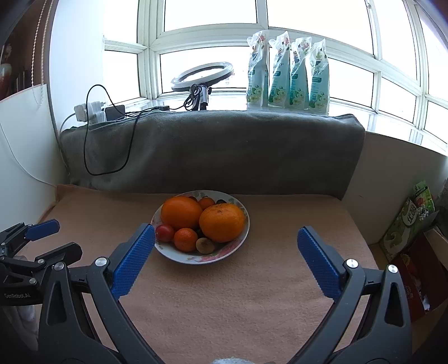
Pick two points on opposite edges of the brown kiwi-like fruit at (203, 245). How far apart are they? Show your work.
Actual size ≈ 3.0 cm
Edge pixels: (197, 239), (211, 253)
Apparent size = √((211 − 197)² + (253 − 239)²) = 20 px
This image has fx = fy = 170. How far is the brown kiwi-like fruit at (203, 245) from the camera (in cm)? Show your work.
Distance from the camera = focal length × actual size ÷ apparent size = 170 × 3.0 ÷ 20 = 25.5 cm
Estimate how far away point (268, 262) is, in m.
0.245
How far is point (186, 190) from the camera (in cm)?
37.9
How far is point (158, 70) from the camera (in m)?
0.917
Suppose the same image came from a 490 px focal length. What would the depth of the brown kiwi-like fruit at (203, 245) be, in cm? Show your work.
Distance from the camera = focal length × actual size ÷ apparent size = 490 × 3.0 ÷ 20 = 73.5 cm
